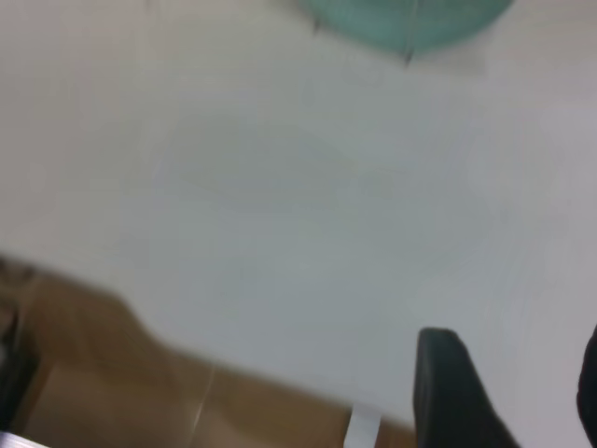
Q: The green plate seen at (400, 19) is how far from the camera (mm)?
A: 497 millimeters
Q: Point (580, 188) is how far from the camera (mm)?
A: 466 millimeters
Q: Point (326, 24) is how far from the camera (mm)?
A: 501 millimeters
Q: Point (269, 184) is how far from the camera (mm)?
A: 453 millimeters
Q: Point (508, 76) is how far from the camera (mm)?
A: 496 millimeters
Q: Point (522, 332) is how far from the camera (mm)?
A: 424 millimeters
